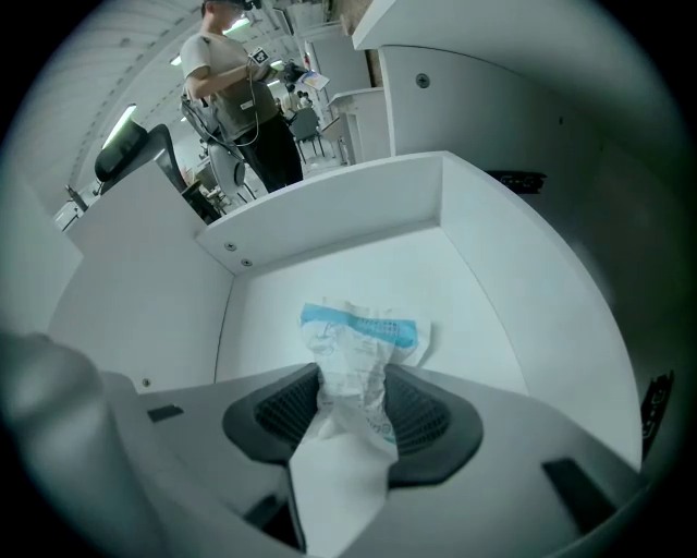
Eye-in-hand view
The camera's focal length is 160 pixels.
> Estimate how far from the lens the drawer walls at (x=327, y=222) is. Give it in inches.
about 6.7 inches
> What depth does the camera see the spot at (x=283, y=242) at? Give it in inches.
about 7.2 inches
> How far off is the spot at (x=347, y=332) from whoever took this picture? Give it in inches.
about 4.3 inches
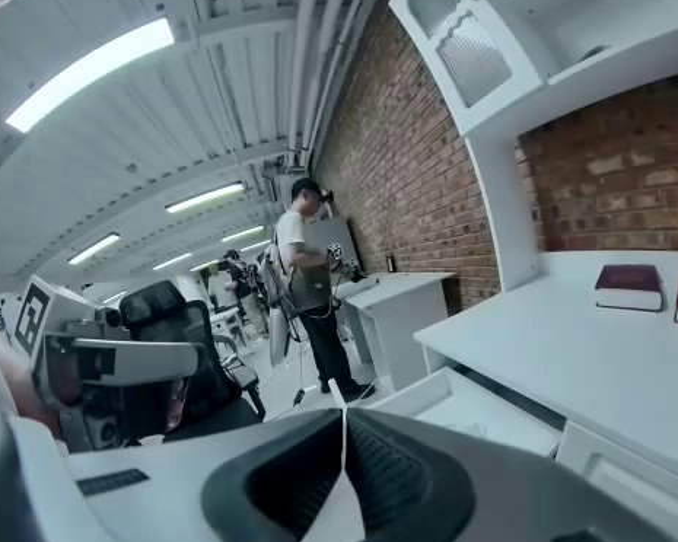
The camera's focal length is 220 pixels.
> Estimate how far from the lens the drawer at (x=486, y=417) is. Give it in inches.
about 15.5 inches
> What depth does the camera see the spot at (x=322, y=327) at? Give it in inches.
about 59.2 inches
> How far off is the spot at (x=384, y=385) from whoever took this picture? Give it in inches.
about 55.5 inches
